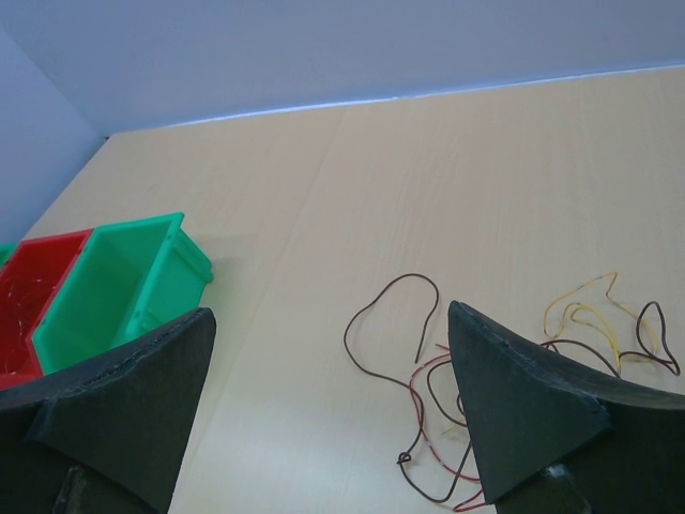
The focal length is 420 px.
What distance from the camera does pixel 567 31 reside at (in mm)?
467

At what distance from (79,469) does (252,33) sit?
616mm

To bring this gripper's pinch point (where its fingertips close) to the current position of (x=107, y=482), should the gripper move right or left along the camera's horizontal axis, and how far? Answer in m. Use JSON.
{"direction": "left", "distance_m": 0.042}

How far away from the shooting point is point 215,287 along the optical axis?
47.3 cm

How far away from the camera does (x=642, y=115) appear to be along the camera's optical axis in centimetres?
43.0

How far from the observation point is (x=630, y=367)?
0.30 metres

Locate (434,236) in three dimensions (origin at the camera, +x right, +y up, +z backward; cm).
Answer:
(8.9, 2.4, -42.2)

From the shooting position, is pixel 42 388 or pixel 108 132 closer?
pixel 42 388

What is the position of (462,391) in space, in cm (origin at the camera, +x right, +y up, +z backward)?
(3.7, -4.1, -13.2)

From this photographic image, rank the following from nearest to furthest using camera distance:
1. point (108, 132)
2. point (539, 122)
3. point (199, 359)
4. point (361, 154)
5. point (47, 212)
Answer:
point (199, 359)
point (539, 122)
point (361, 154)
point (47, 212)
point (108, 132)

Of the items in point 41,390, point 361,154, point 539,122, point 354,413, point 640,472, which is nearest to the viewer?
point 640,472

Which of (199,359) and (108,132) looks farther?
(108,132)

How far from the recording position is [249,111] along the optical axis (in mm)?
693

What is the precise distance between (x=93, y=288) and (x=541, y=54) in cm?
57.5

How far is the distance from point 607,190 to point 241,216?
40.3 centimetres

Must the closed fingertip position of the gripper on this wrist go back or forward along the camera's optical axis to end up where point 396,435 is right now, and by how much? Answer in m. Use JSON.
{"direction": "forward", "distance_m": 0.169}

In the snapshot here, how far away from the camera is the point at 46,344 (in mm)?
397

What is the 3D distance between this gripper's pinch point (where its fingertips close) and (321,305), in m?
0.27

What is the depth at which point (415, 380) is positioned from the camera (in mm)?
339

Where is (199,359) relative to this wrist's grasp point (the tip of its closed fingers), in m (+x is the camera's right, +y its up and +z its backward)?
(-0.041, -0.012, 0.016)

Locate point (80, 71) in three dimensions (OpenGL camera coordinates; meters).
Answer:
(-0.455, 0.325, -0.720)

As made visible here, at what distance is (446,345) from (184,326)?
267mm

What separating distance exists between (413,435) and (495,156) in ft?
1.00

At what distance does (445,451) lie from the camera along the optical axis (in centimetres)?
30.1

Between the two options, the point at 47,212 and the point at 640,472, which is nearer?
the point at 640,472

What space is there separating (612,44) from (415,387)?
0.44m

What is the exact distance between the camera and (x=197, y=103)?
71.0 centimetres
